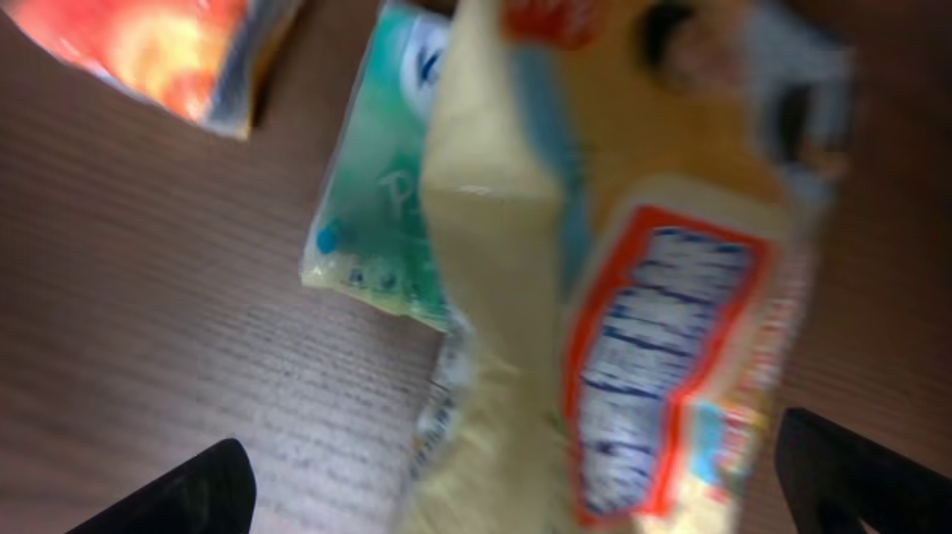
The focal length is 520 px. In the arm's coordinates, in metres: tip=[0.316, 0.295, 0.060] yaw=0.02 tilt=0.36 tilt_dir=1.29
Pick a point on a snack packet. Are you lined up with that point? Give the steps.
Snack packet: pixel (368, 260)
Where the gripper would land: (485, 428)
Offset right in the picture ≈ -0.027 m
Offset up in the picture ≈ 0.038 m
Picture right, in the arm's axes = (cos(yaw), sin(yaw)) = (cos(0.02), sin(0.02)) = (1.000, 0.020)
Picture up, in the arm's axes = (-sin(yaw), cos(yaw)) = (-0.020, 1.000)
Move = offset right × picture right + offset up × picture up = -0.027 × (1.000, 0.020) + 0.038 × (-0.020, 1.000) = (-0.028, 0.037) m
New position = tip + move = (0.316, 0.295) + (-0.028, 0.037) = (0.288, 0.332) m
Length of the move = √((-0.028)² + 0.037²) = 0.046 m
Lined up (within 0.02 m)? 0.046 ≥ 0.02, so no
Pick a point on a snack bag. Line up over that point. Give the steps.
Snack bag: pixel (633, 159)
Where the gripper would land: (485, 428)
Offset right in the picture ≈ 0.033 m
Offset up in the picture ≈ 0.060 m
Picture right, in the arm's axes = (cos(yaw), sin(yaw)) = (cos(0.02), sin(0.02)) = (1.000, 0.020)
Picture up, in the arm's axes = (-sin(yaw), cos(yaw)) = (-0.020, 1.000)
Move = offset right × picture right + offset up × picture up = 0.033 × (1.000, 0.020) + 0.060 × (-0.020, 1.000) = (0.032, 0.061) m
New position = tip + move = (0.316, 0.295) + (0.032, 0.061) = (0.348, 0.356) m
Length of the move = √(0.032² + 0.061²) = 0.069 m
Already lined up (within 0.02 m)? 0.069 ≥ 0.02, so no
